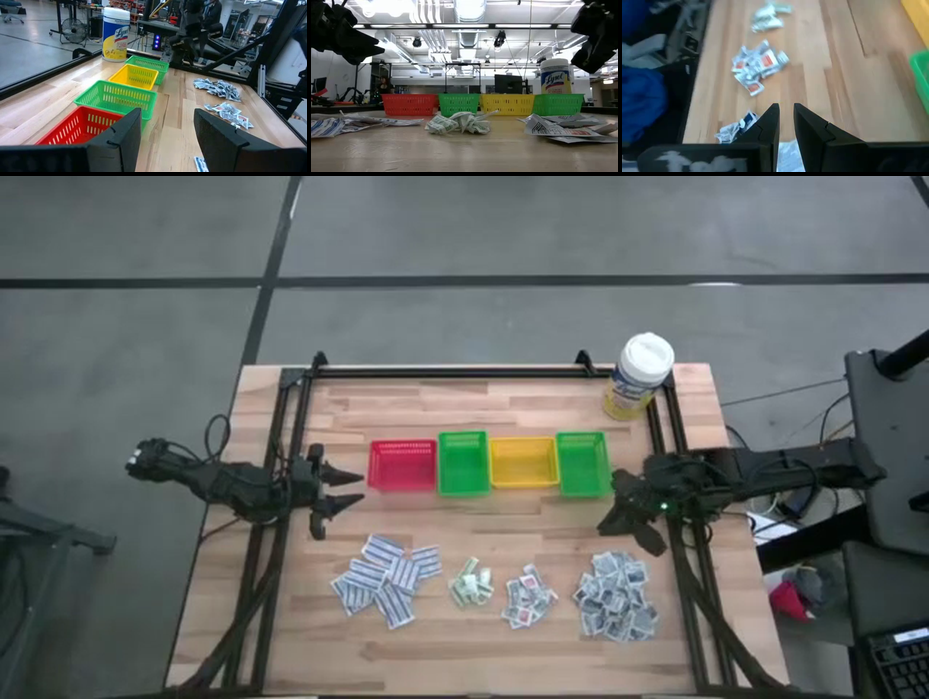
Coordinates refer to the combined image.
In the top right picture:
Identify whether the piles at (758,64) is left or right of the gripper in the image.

left

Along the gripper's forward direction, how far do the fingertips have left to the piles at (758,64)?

~18.4 centimetres

